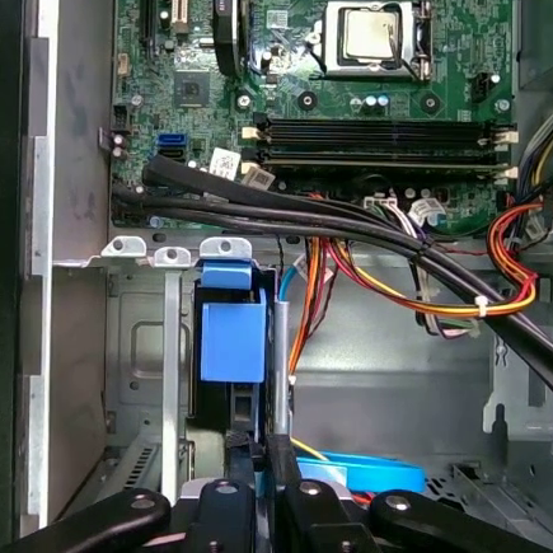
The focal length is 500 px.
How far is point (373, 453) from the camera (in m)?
0.318
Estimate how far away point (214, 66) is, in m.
0.310
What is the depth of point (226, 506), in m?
0.105
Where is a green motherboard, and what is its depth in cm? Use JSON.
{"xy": [170, 89], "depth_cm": 31.0}
